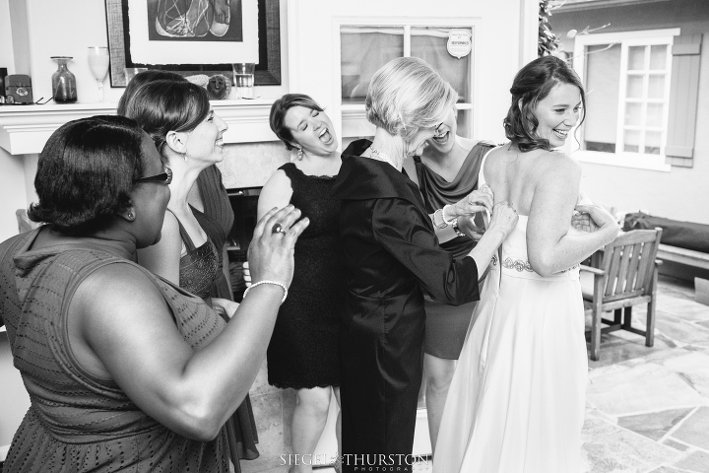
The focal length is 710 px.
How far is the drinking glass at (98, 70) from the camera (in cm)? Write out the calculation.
Edges: (99, 46), (99, 100)
Actual size ≈ 22.7 cm
Apparent size = 100 − 46 = 54 px
Distance = focal length × actual size / apparent size = 710 × 22.7 / 54 = 298.5 cm
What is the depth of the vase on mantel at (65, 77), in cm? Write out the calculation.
Edges: (62, 56), (65, 103)
Actual size ≈ 19.7 cm
Apparent size = √((65 − 62)² + (103 − 56)²) = 47 px
Distance = focal length × actual size / apparent size = 710 × 19.7 / 47 = 297.6 cm
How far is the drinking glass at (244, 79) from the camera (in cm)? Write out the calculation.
Edges: (244, 63), (244, 98)
Actual size ≈ 16.4 cm
Apparent size = 98 − 63 = 35 px
Distance = focal length × actual size / apparent size = 710 × 16.4 / 35 = 332.7 cm
